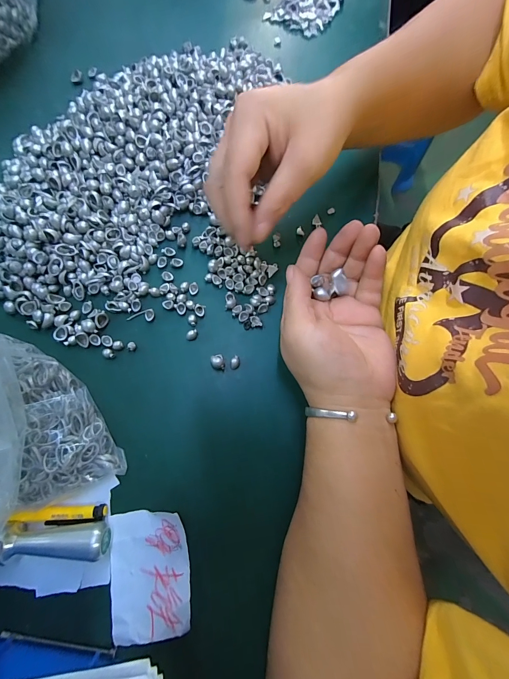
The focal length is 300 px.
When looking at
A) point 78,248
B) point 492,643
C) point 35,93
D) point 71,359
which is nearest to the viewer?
point 492,643

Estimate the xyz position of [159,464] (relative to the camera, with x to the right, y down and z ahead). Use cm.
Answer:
(-7.2, 9.4, 21.1)

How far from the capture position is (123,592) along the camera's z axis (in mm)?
179

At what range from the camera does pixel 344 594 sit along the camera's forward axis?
5.79 inches

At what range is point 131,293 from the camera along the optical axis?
9.63 inches

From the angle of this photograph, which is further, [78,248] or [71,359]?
[78,248]

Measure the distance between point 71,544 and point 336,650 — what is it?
0.531 ft

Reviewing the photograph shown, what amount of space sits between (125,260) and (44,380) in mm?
116

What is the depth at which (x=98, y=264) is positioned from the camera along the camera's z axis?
0.251 m

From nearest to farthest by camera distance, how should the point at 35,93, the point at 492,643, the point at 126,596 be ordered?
1. the point at 492,643
2. the point at 126,596
3. the point at 35,93

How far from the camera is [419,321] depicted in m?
0.200

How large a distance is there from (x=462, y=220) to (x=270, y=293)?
0.446 ft

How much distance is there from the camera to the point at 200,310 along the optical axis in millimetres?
246

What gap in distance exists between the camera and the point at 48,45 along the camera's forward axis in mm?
342

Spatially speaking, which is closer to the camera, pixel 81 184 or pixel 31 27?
pixel 81 184

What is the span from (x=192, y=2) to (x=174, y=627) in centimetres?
62.5

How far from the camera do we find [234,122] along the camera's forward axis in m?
0.188

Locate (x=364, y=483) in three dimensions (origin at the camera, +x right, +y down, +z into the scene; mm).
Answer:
(62, 83, 168)

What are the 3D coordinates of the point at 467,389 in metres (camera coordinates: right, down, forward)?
(0.100, 0.025, 0.146)

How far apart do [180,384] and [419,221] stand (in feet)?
0.721

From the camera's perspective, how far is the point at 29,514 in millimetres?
182

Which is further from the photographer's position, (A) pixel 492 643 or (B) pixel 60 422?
(B) pixel 60 422

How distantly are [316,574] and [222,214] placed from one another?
0.226m
